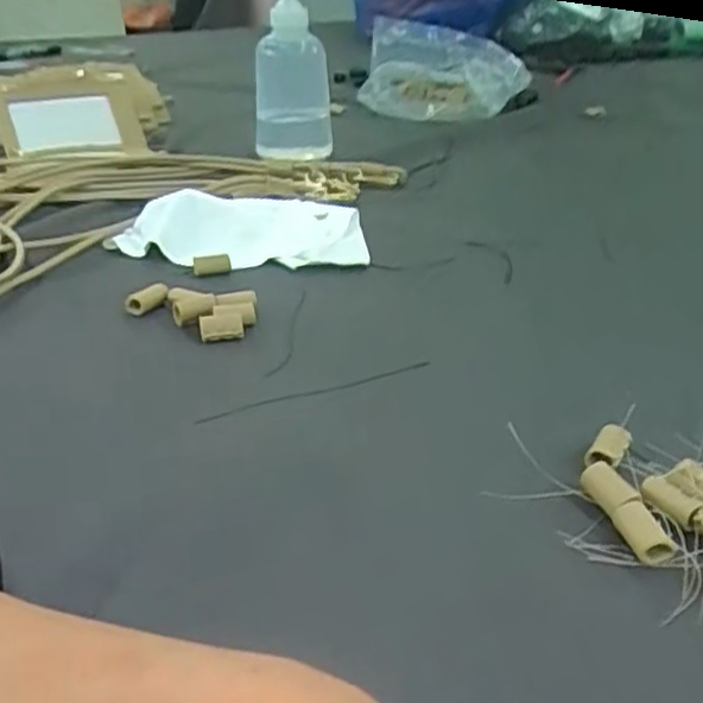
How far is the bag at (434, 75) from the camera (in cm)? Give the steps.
Endpoints: (370, 57), (528, 87)
Actual size ≈ 17.9 cm
Size in the image = √((528 - 370)² + (87 - 57)²) = 161 px
Focal length ≈ 800 px
Depth = focal length × actual size / size in the image = 800 × 17.9 / 161 = 88.9 cm
